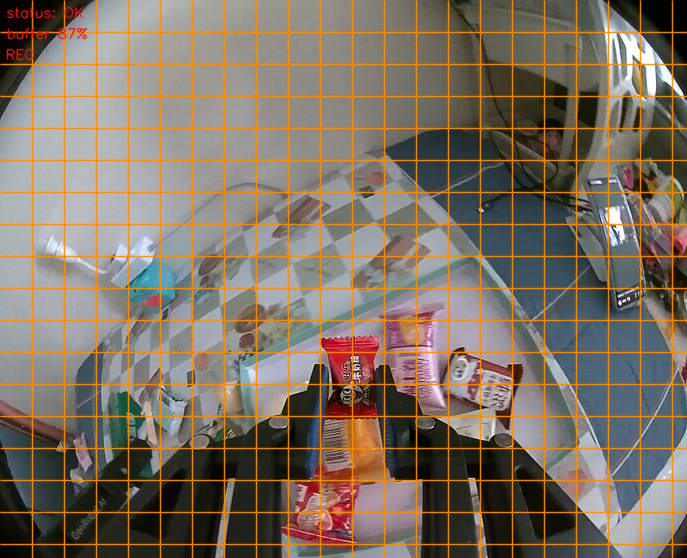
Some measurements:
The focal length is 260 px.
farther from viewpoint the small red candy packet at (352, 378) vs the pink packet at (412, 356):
the pink packet
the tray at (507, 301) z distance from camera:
22.8 cm
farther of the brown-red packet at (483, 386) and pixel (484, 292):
pixel (484, 292)
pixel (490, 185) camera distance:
33.2 cm
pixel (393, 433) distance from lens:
7.5 cm
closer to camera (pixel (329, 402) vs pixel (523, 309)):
pixel (329, 402)
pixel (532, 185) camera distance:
31.1 cm
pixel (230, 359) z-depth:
32.9 cm
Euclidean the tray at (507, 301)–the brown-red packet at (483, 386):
8.9 cm
